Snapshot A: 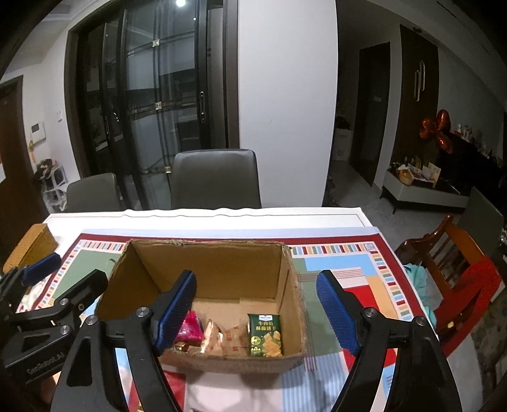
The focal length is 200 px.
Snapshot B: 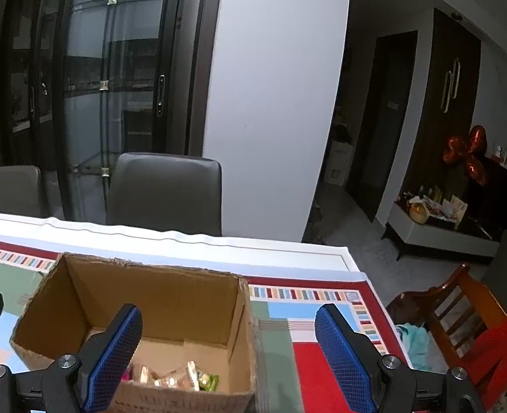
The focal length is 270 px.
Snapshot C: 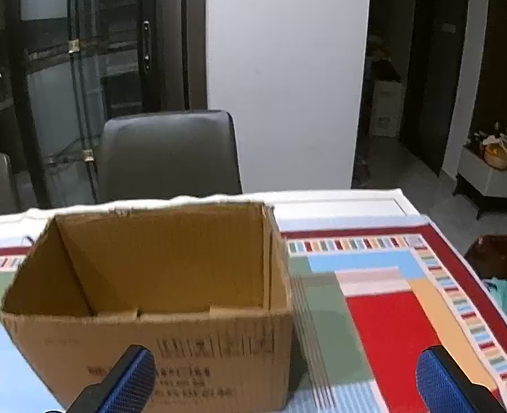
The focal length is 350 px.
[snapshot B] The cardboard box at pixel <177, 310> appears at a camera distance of 31 cm.
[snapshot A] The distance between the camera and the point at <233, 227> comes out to 53 cm.
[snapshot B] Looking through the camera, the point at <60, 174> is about 134 cm away.
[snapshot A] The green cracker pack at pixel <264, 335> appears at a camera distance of 25 cm.
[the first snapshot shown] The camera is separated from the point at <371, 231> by 50 cm.
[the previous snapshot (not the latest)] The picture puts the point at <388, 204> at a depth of 240 cm.
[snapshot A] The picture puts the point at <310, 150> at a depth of 117 cm.
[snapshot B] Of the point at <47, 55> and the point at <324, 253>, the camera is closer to the point at <324, 253>.
